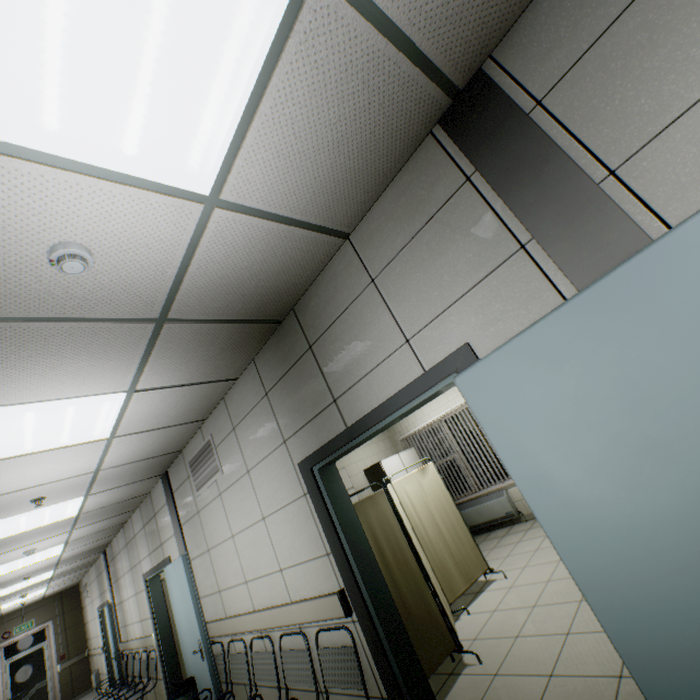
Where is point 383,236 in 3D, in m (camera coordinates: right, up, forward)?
(0.22, 0.73, 2.27)

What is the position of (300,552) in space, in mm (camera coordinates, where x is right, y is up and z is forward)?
(-439, -1790, 3088)

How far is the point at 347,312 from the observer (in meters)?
2.53

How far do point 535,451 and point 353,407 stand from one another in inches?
49.1

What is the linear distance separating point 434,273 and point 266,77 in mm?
1221

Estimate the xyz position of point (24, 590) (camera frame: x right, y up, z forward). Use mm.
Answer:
(-8367, -6173, 9000)

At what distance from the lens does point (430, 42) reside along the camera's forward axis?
1.55 m

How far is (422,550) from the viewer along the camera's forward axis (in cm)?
425

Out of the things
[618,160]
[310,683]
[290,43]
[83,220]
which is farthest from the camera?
[310,683]

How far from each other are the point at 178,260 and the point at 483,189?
170cm

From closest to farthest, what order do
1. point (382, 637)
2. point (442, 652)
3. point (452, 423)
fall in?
1. point (382, 637)
2. point (442, 652)
3. point (452, 423)

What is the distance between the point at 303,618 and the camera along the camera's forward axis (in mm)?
3025

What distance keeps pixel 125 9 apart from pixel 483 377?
1.91 meters

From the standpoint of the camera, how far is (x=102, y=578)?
9.61 meters

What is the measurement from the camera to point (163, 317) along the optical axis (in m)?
2.37

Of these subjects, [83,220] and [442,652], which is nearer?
[83,220]

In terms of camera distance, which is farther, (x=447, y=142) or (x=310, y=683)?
(x=310, y=683)

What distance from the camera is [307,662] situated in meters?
2.95

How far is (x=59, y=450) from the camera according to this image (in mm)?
3312

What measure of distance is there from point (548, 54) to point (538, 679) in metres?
4.01

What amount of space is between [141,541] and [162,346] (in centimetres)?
604

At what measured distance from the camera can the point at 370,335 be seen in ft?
7.84
